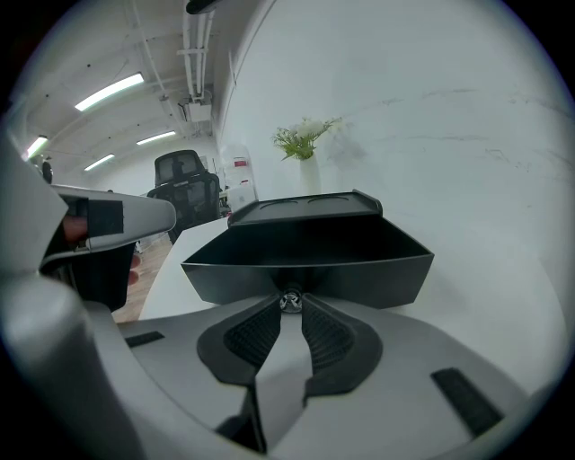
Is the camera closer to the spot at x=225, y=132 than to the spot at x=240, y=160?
Nope
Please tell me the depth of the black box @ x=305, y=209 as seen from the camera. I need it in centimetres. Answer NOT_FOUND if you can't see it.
19.6 centimeters
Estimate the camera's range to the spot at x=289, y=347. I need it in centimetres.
9.9 centimeters
